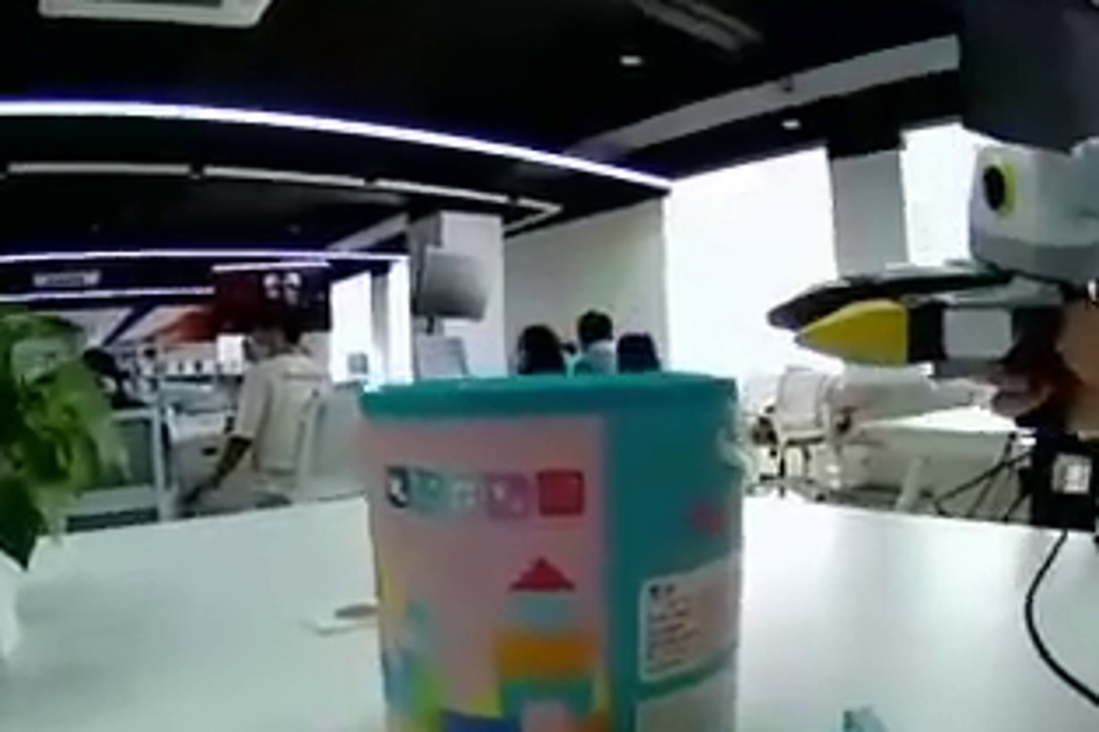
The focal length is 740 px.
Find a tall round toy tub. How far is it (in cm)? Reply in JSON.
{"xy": [551, 516], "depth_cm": 30.2}
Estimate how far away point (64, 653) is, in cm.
51.0
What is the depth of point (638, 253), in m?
6.156
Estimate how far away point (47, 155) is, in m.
4.292
